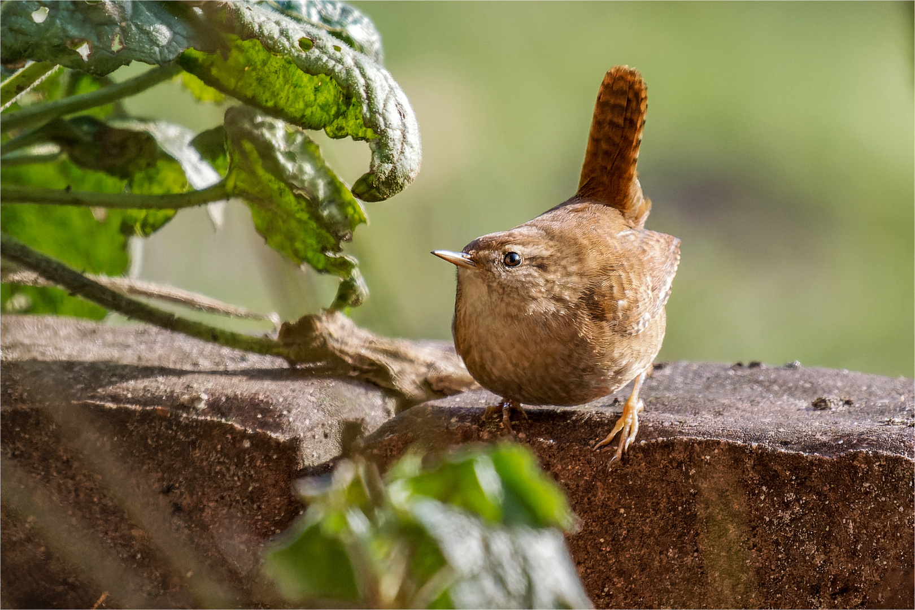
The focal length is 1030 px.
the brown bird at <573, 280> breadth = 5.0 centimeters
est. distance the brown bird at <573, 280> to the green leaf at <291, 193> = 6.3 centimeters
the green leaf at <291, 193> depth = 22.1 centimeters
